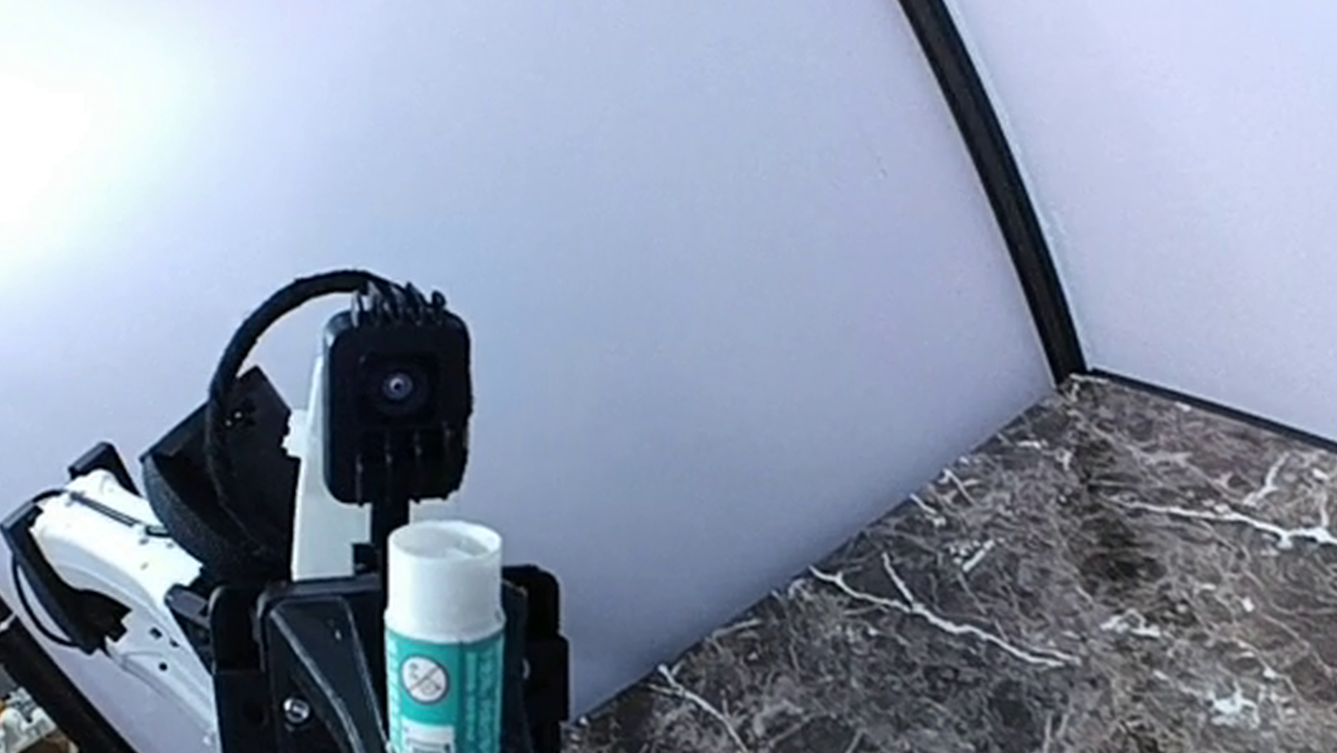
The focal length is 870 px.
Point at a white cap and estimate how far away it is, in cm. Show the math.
Pixel: (443, 559)
Edges: (390, 581), (499, 581)
Size in the image = 499 - 390 = 109 px
Actual size ≈ 2.0 cm
Distance from the camera = focal length · actual size / size in the image = 870 · 2.0 / 109 = 16.0 cm
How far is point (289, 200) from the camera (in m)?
0.621
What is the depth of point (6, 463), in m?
0.621
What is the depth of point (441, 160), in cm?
63.8
